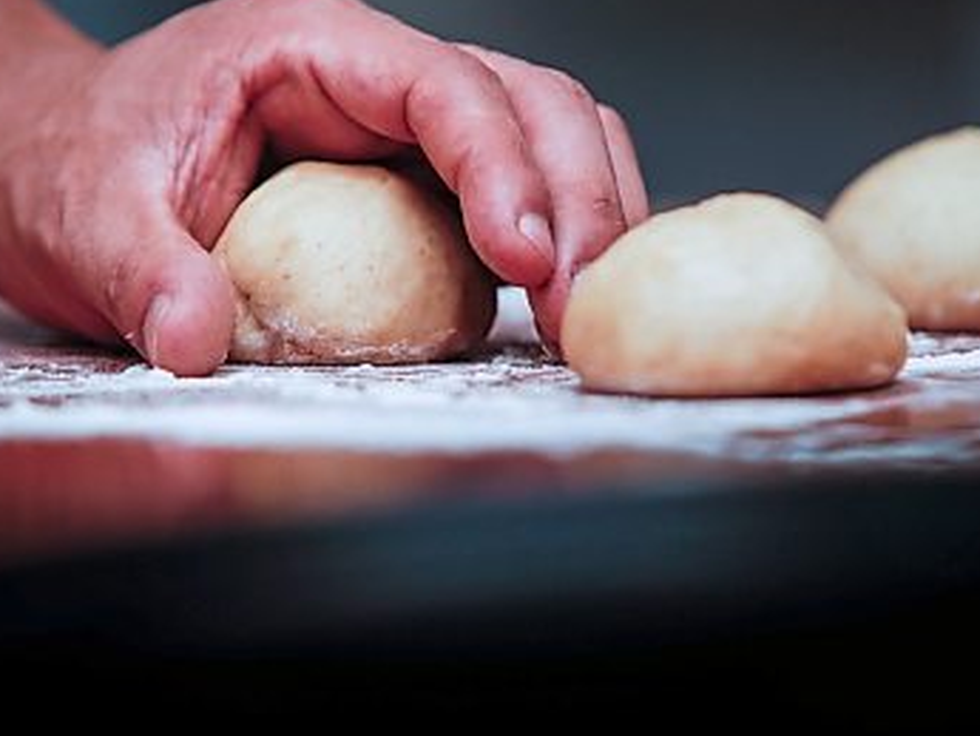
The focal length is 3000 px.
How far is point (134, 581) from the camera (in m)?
0.497
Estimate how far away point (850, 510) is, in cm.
52.3
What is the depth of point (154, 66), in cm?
75.2
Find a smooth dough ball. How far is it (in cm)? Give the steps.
Position in the image: (731, 308)
Edge pixels: (569, 305), (901, 311)
Size in the image = √((901 − 569)² + (311 − 305)²) = 332 px
Actual size ≈ 7.3 cm
Depth = focal length × actual size / size in the image = 3000 × 7.3 / 332 = 66.0 cm
